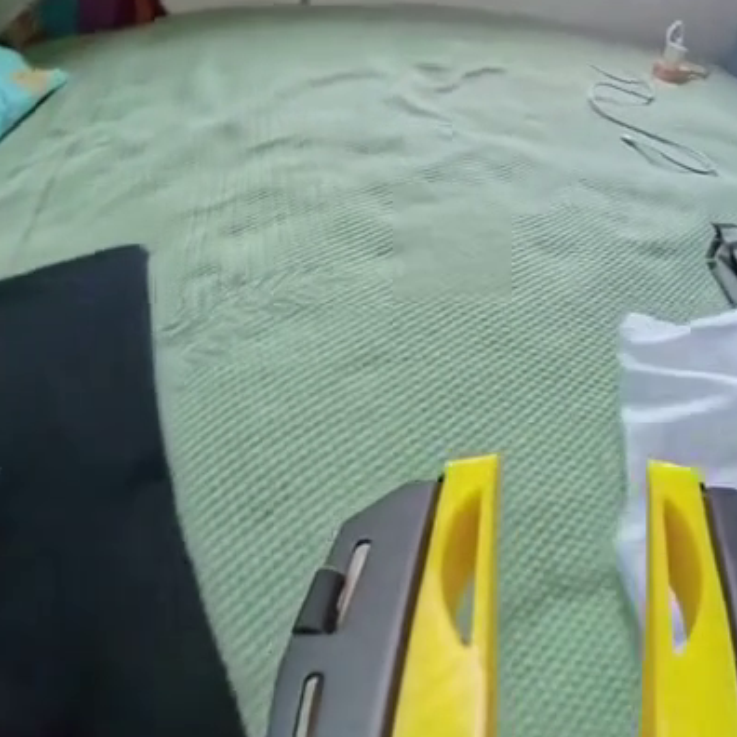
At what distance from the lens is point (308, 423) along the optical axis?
0.340 metres

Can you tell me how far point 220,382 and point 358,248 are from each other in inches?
6.84

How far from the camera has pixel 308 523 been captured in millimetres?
294

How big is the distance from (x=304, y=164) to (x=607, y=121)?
54.3 centimetres

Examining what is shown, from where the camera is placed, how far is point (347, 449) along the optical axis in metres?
0.327

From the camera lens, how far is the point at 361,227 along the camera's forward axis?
496mm

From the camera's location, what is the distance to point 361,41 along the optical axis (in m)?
1.049

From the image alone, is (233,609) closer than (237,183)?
Yes

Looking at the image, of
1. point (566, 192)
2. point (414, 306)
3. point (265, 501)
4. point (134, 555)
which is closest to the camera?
point (134, 555)

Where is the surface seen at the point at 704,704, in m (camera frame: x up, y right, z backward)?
(-0.046, 0.043, -0.051)

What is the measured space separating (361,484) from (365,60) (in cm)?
90.1

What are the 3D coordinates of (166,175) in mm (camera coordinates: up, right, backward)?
(229, -251, -620)

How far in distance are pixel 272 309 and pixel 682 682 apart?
39.3 centimetres

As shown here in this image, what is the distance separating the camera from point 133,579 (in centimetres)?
21.9

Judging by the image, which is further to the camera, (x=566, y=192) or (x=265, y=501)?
(x=566, y=192)

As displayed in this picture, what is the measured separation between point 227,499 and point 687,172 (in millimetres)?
762

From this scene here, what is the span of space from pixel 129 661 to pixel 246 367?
0.218 metres

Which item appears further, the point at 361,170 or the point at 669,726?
the point at 361,170

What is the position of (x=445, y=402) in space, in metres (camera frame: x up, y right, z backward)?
(-0.023, 0.052, -0.356)

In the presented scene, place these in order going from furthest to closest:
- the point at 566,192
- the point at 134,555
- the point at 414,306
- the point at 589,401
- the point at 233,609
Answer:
the point at 566,192 > the point at 414,306 > the point at 589,401 > the point at 233,609 > the point at 134,555

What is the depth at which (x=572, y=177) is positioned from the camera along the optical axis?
612mm

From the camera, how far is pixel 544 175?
60.9cm

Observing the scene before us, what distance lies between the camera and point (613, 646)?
0.803ft
